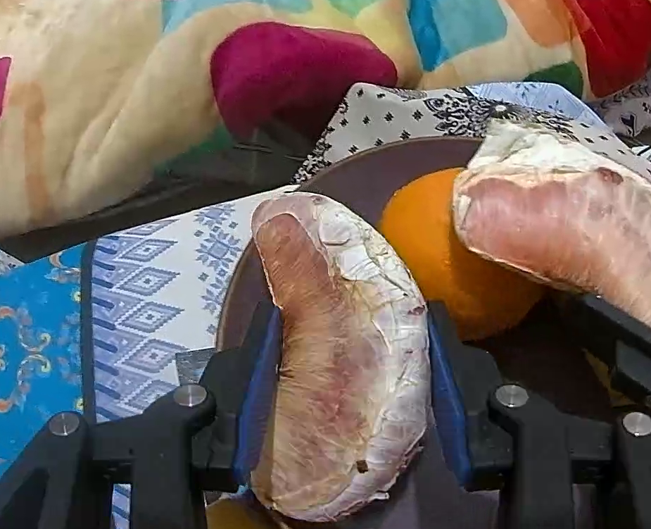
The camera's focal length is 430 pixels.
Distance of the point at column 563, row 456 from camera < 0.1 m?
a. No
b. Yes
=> b
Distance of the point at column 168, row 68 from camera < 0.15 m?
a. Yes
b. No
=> b
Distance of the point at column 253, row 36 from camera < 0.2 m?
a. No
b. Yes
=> a
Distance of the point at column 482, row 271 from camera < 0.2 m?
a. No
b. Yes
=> b
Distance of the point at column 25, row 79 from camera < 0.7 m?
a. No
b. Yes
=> b
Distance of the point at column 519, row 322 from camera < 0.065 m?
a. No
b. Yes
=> a
